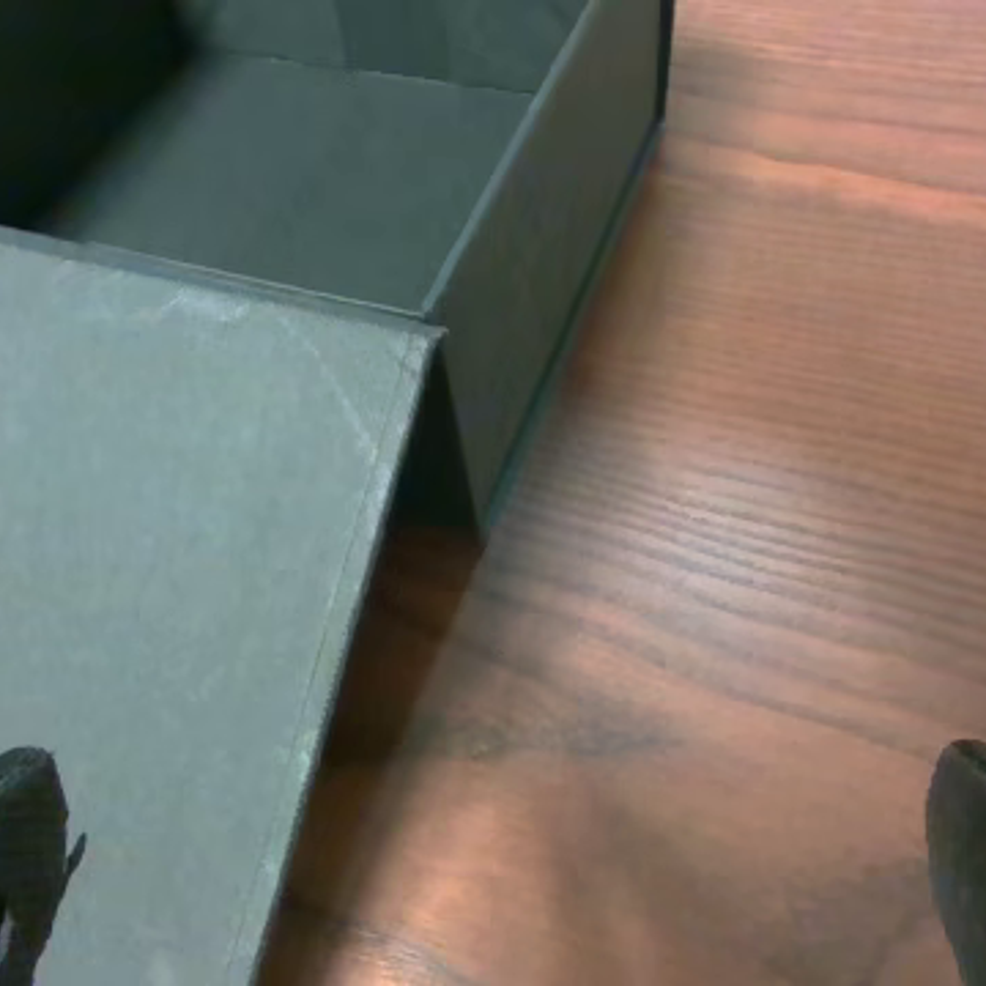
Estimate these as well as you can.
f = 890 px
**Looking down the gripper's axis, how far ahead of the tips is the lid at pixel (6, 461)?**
around 7.8 cm

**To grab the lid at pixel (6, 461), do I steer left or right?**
left

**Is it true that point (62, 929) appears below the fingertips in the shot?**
yes

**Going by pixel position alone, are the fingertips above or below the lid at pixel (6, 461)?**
below

